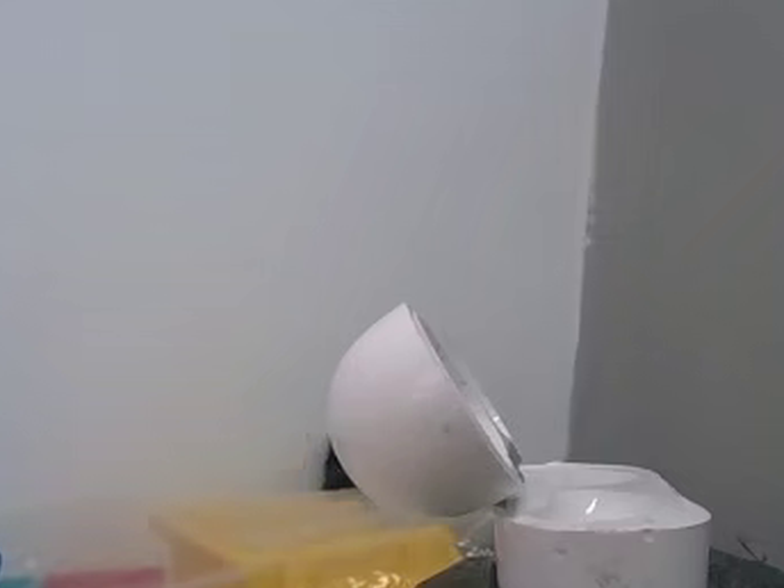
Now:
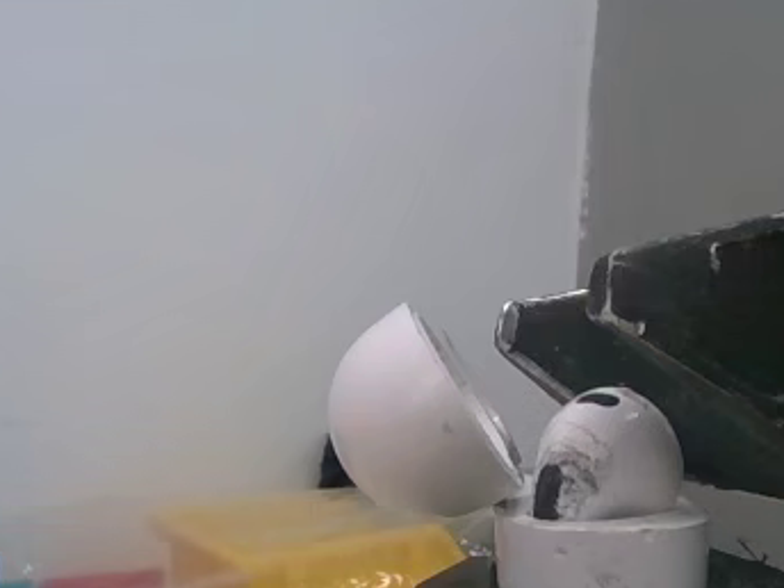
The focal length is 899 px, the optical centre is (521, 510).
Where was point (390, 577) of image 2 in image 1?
[388, 577]
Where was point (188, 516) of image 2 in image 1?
[189, 514]
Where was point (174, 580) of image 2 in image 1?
[173, 577]
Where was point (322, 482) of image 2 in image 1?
[324, 484]
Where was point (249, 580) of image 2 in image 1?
[248, 577]
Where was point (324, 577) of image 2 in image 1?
[322, 576]
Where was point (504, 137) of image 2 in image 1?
[510, 146]
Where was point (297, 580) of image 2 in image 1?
[295, 578]
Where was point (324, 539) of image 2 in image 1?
[324, 538]
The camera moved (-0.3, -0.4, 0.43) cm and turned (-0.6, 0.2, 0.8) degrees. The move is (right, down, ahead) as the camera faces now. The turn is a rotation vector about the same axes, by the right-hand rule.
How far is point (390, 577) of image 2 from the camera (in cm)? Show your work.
In image 1: (388, 577)
Lens distortion: small
Without the rotation = (388, 577) rotated by (0.6, -0.2, -0.8) degrees = (386, 569)
Parallax in y = 569 - 577 = -8 px, too small to triangulate
Estimated depth ≈ 47.9 cm
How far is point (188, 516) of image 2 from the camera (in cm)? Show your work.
In image 1: (189, 514)
Lens distortion: small
Without the rotation = (189, 514) rotated by (0.6, -0.2, -0.8) degrees = (185, 509)
Parallax in y = 509 - 516 = -7 px, too small to triangulate
Estimated depth ≈ 54.6 cm
